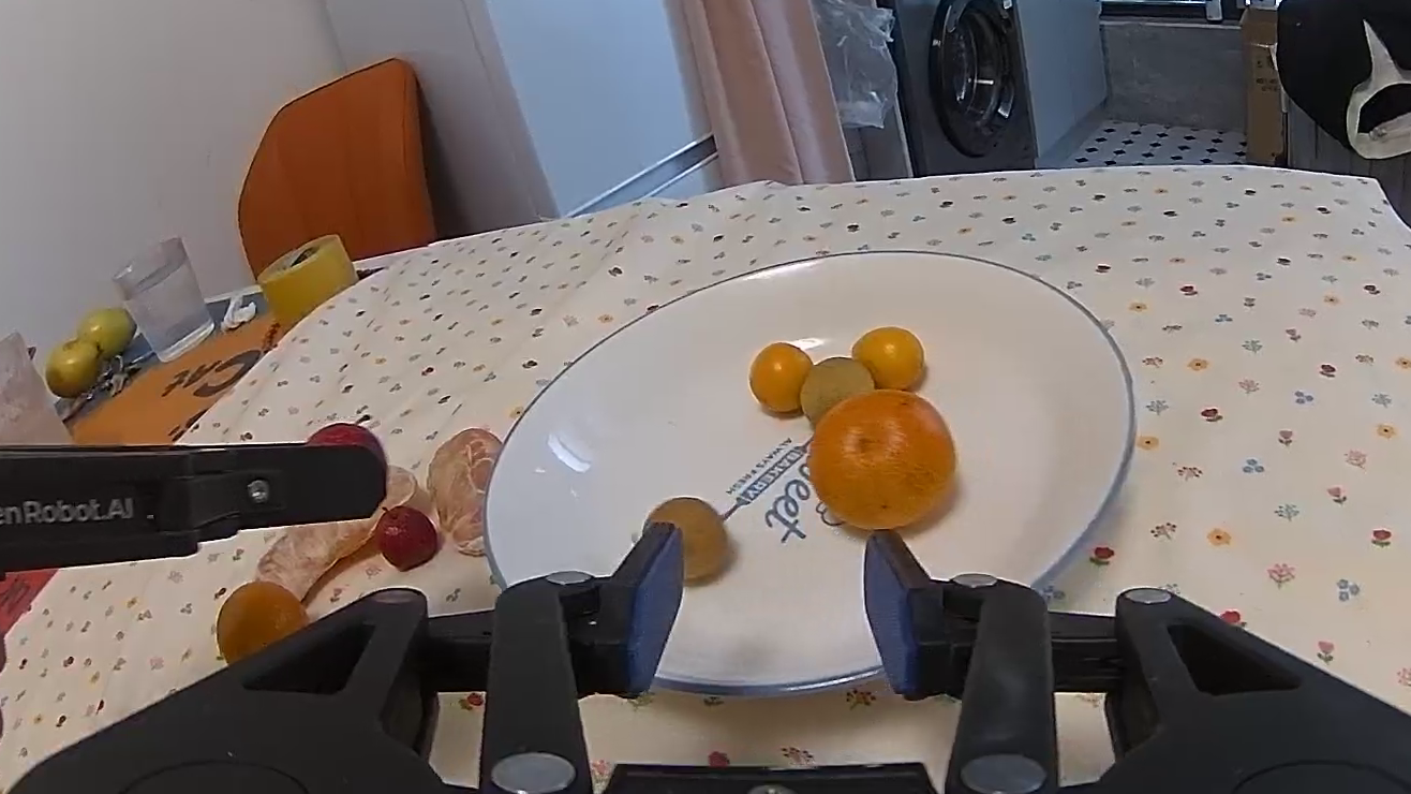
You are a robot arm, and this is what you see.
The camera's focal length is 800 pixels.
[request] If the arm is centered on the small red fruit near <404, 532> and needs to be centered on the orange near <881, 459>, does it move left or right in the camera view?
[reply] right
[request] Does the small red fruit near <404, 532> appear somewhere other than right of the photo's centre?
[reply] yes
